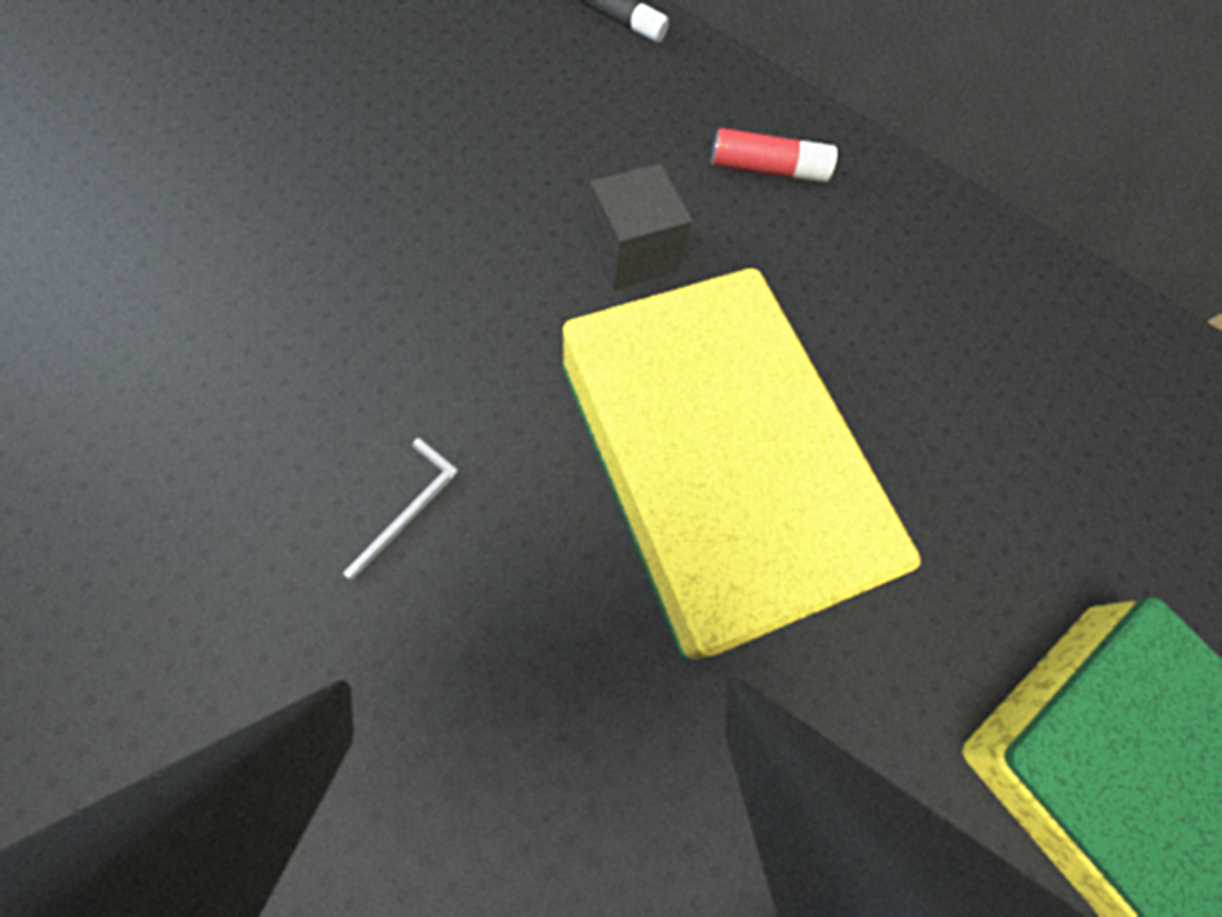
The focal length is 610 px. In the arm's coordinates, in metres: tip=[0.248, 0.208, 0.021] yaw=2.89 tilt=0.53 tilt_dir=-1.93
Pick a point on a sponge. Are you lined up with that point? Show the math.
Sponge: pixel (730, 463)
Spot straight below the gripper: (547, 701)
Error right in the image ≈ 0.052 m
Error up in the image ≈ 0.066 m
Image right, in the arm's axes = (cos(yaw), sin(yaw)) = (cos(2.89), sin(2.89)) = (-0.969, 0.249)
Image up, in the arm's axes = (-sin(yaw), cos(yaw)) = (-0.249, -0.969)
Move = error right × image right + error up × image up = 0.052 × (-0.969, 0.249) + 0.066 × (-0.249, -0.969) = (-0.067, -0.051) m
Goal = tip + move = (0.248, 0.208) + (-0.067, -0.051) = (0.181, 0.157) m
Length of the move = √((-0.067)² + (-0.051)²) = 0.084 m
Lined up (within 0.02 m)? 0.084 ≥ 0.02, so no
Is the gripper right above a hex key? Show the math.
Hex key: pixel (409, 511)
Spot straight below the gripper: (547, 701)
Error right in the image ≈ -0.047 m
Error up in the image ≈ 0.057 m
Image right, in the arm's axes = (cos(yaw), sin(yaw)) = (cos(2.89), sin(2.89)) = (-0.969, 0.249)
Image up, in the arm's axes = (-sin(yaw), cos(yaw)) = (-0.249, -0.969)
Move = error right × image right + error up × image up = -0.047 × (-0.969, 0.249) + 0.057 × (-0.249, -0.969) = (0.031, -0.067) m
Goal = tip + move = (0.248, 0.208) + (0.031, -0.067) = (0.279, 0.141) m
Length of the move = √(0.031² + (-0.067)²) = 0.074 m
Lined up (within 0.02 m)? 0.074 ≥ 0.02, so no
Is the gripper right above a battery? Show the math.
Battery: pixel (774, 155)
Spot straight below the gripper: (547, 701)
Error right in the image ≈ 0.086 m
Error up in the image ≈ 0.210 m
Image right, in the arm's axes = (cos(yaw), sin(yaw)) = (cos(2.89), sin(2.89)) = (-0.969, 0.249)
Image up, in the arm's axes = (-sin(yaw), cos(yaw)) = (-0.249, -0.969)
Move = error right × image right + error up × image up = 0.086 × (-0.969, 0.249) + 0.210 × (-0.249, -0.969) = (-0.136, -0.182) m
Goal = tip + move = (0.248, 0.208) + (-0.136, -0.182) = (0.112, 0.026) m
Length of the move = √((-0.136)² + (-0.182)²) = 0.227 m
Lined up (within 0.02 m)? 0.227 ≥ 0.02, so no
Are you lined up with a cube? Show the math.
Cube: pixel (636, 226)
Spot straight below the gripper: (547, 701)
Error right in the image ≈ 0.026 m
Error up in the image ≈ 0.154 m
Image right, in the arm's axes = (cos(yaw), sin(yaw)) = (cos(2.89), sin(2.89)) = (-0.969, 0.249)
Image up, in the arm's axes = (-sin(yaw), cos(yaw)) = (-0.249, -0.969)
Move = error right × image right + error up × image up = 0.026 × (-0.969, 0.249) + 0.154 × (-0.249, -0.969) = (-0.064, -0.143) m
Goal = tip + move = (0.248, 0.208) + (-0.064, -0.143) = (0.184, 0.065) m
Length of the move = √((-0.064)² + (-0.143)²) = 0.157 m
Lined up (within 0.02 m)? 0.157 ≥ 0.02, so no
